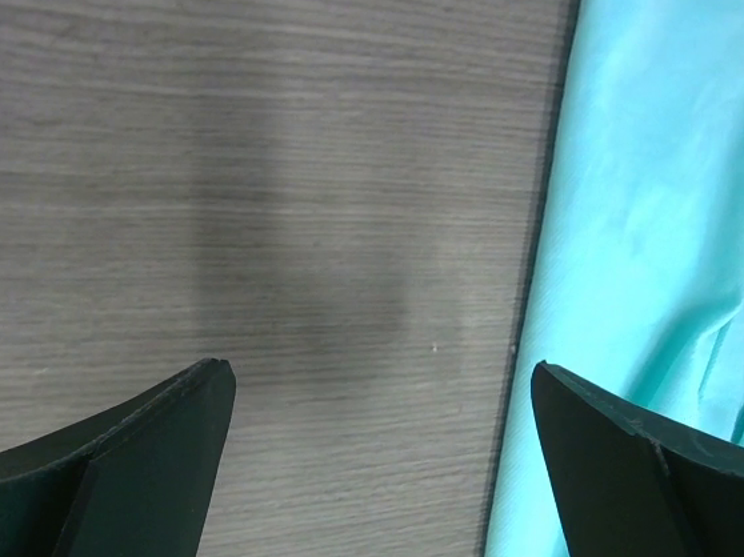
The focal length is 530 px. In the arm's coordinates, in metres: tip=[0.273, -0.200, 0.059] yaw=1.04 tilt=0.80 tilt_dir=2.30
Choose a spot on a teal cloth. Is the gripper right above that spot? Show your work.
Teal cloth: pixel (675, 287)
Spot straight below the gripper: (345, 348)
Error right in the image ~ 0.141 m
Error up in the image ~ 0.021 m
Image right, in the arm's axes = (cos(yaw), sin(yaw)) = (cos(1.04), sin(1.04)) = (0.506, 0.862)
Image up, in the arm's axes = (-sin(yaw), cos(yaw)) = (-0.862, 0.506)
Move = error right * image right + error up * image up = 0.141 * (0.506, 0.862) + 0.021 * (-0.862, 0.506) = (0.053, 0.132) m
Target = tip + move = (0.273, -0.200) + (0.053, 0.132) = (0.326, -0.068) m
Length of the move = sqrt(0.053**2 + 0.132**2) = 0.142 m
Lined up (within 0.02 m)? 0.142 >= 0.02, so no
